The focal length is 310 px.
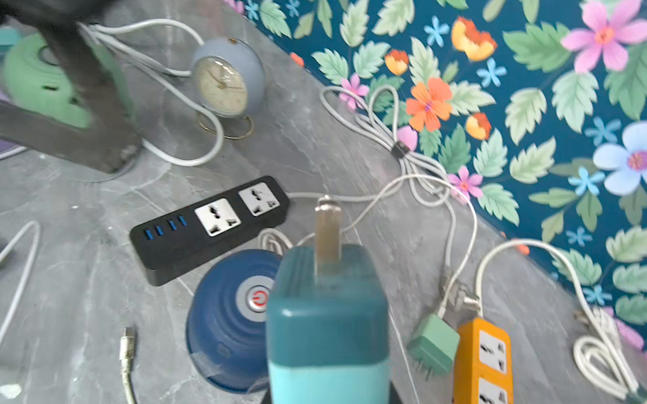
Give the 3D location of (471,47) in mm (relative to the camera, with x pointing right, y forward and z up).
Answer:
(193, 421, 186)

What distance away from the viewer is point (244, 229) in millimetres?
330

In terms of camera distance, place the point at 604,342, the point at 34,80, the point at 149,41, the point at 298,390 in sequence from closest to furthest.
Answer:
the point at 298,390
the point at 34,80
the point at 604,342
the point at 149,41

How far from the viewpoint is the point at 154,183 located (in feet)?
1.173

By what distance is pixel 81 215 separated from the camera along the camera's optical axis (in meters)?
0.310

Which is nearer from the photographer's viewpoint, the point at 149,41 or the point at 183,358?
the point at 183,358

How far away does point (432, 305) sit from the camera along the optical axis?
0.385 meters

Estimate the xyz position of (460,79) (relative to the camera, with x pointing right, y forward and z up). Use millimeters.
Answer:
(189, 444, 156)

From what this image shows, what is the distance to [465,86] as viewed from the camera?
1.453 feet

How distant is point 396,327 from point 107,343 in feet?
0.934

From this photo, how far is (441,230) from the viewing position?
46.7 centimetres

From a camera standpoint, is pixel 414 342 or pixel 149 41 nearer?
pixel 414 342

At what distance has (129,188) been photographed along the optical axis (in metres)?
0.343

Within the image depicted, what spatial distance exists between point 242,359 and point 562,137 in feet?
1.440

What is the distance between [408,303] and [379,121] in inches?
11.54

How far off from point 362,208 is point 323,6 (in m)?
0.321

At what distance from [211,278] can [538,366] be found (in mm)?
412

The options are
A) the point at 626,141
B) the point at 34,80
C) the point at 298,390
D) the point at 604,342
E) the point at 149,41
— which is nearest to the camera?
the point at 298,390

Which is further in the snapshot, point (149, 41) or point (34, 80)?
point (149, 41)

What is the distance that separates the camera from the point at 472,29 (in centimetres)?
41.2

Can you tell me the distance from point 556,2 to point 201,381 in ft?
1.654

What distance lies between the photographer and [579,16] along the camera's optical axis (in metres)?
0.345

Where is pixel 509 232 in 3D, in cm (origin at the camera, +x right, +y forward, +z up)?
(28.9, 48.7, -4.5)
